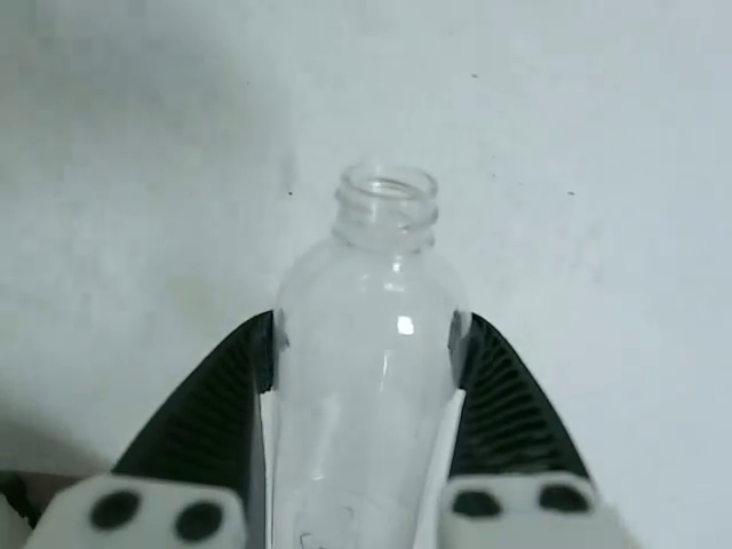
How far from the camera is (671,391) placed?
25.8 centimetres

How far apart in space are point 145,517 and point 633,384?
24.3 centimetres

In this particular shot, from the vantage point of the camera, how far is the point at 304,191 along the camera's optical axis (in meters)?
0.212

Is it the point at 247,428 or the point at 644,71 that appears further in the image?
the point at 644,71

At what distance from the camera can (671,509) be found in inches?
10.91

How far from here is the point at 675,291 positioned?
24.4 centimetres

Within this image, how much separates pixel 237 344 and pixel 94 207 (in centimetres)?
12.4

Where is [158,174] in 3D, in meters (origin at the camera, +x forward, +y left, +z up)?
(0.203, 0.085, 0.040)

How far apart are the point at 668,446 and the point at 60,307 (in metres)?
0.294

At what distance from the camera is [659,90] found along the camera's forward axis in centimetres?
21.9

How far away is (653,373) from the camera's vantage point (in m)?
0.254

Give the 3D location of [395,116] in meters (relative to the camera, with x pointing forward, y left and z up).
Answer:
(0.208, -0.008, 0.064)

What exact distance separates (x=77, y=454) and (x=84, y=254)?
3.59 inches

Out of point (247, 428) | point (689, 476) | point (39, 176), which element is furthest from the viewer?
point (689, 476)

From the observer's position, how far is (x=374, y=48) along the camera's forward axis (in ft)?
0.657

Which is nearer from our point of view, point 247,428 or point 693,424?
point 247,428

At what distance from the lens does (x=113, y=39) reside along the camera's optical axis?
0.189 meters

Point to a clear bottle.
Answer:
(373, 366)
